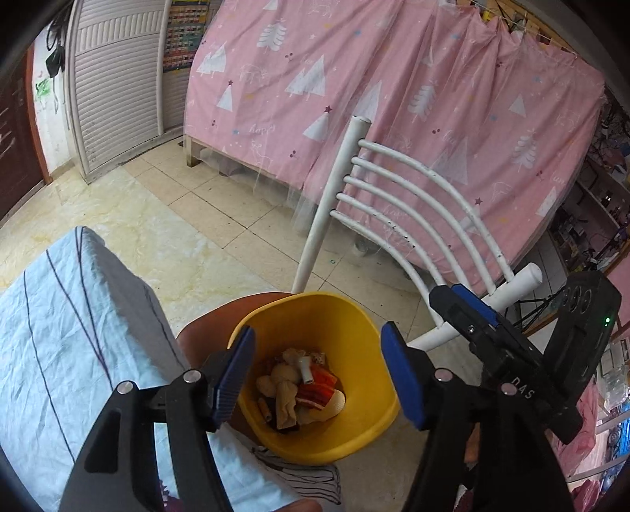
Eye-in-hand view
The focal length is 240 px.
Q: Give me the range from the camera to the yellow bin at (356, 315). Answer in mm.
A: That's 354 millimeters.
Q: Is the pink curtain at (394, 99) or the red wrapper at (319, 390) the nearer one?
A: That would be the red wrapper.
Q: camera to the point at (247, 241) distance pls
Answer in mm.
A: I'd estimate 1202 millimeters.
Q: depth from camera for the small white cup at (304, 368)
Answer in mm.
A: I'd estimate 414 millimeters.
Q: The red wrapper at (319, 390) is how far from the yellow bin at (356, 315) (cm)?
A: ~17.8 centimeters
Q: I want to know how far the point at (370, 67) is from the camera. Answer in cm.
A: Its depth is about 71.9 centimeters.
